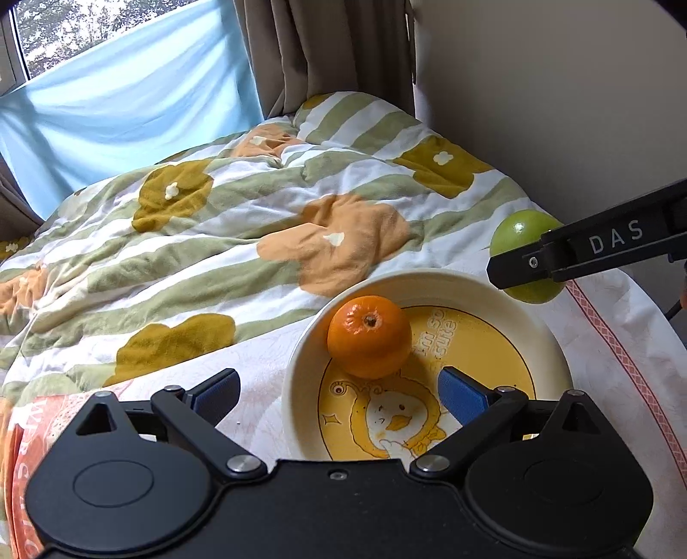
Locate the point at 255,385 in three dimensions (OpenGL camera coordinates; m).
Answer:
(-0.065, -0.068, -0.241)

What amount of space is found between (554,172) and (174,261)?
3.197 feet

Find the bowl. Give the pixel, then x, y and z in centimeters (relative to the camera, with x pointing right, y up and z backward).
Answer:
[554, 344], at (15.9, -3.4, -19.5)

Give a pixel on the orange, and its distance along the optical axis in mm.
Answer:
(368, 336), 203 mm

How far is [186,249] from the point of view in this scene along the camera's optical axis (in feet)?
2.027

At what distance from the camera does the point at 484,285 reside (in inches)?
9.25

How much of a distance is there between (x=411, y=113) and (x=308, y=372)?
4.205 feet

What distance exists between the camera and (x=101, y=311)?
56.2cm

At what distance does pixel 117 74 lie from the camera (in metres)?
0.778

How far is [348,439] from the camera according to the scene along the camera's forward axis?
20.3cm

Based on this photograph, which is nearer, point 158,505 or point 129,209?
point 158,505

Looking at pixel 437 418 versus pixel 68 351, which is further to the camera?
pixel 68 351

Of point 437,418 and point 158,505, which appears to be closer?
point 158,505

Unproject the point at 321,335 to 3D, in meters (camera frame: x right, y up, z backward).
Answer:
(-0.012, -0.026, -0.230)

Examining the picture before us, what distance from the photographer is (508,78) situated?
658 mm

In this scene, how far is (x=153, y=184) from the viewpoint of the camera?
2.428 ft

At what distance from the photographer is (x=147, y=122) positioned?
0.979m

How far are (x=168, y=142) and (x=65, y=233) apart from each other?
569mm

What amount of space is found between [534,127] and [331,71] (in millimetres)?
664
